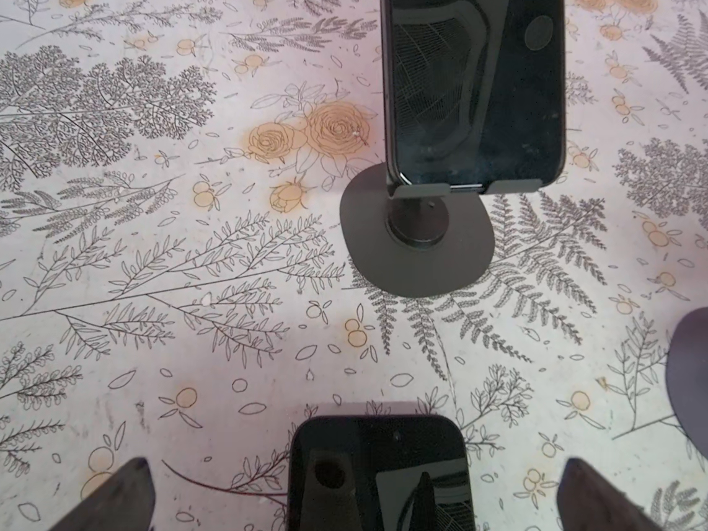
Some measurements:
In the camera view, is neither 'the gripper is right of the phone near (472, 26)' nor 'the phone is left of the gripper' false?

no

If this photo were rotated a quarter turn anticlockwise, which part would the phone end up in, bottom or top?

top

